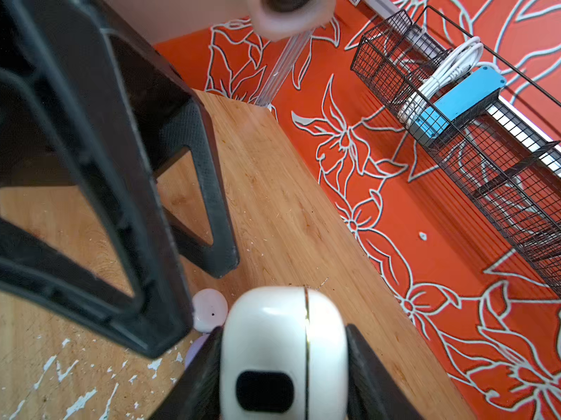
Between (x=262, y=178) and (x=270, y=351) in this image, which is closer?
(x=270, y=351)

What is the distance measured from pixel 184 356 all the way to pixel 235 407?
9.38 inches

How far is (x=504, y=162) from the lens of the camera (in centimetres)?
42.8

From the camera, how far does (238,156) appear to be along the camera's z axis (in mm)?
549

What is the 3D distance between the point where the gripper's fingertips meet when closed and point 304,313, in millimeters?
24

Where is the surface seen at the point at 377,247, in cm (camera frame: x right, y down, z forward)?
(26.5, 9.5, 64.2)

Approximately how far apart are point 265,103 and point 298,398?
0.865m

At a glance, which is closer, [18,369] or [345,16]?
[18,369]

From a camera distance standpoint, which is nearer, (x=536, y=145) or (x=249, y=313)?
(x=249, y=313)

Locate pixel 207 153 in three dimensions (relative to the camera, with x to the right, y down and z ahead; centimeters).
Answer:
(-3.4, -2.5, 10.9)

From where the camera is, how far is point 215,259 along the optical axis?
0.114m

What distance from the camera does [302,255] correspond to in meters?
0.481

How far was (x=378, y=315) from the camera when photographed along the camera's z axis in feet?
1.680

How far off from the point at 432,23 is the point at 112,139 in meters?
0.682

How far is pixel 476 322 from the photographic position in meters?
0.517

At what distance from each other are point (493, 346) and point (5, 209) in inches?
32.71

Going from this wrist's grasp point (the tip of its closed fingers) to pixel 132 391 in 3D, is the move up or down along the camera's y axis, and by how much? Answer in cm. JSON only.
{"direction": "down", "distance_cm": 11.5}

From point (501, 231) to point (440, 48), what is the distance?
0.361 meters

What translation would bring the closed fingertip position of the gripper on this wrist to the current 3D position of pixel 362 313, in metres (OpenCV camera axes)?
(0.167, 0.151, 0.391)

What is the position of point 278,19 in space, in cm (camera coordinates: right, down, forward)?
(-0.1, -6.7, 8.7)

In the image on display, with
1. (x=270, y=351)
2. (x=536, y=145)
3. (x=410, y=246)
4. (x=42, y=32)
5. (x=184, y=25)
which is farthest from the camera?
(x=410, y=246)

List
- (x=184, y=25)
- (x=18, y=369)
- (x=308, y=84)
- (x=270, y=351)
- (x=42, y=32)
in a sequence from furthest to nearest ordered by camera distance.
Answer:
(x=308, y=84), (x=18, y=369), (x=184, y=25), (x=270, y=351), (x=42, y=32)

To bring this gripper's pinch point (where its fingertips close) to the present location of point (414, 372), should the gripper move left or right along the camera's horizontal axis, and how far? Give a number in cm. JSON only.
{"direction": "right", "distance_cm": 26.7}

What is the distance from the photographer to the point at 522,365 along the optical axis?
18.70 inches

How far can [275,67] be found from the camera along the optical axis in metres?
0.759

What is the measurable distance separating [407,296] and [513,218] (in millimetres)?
277

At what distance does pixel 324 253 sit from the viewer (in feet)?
1.736
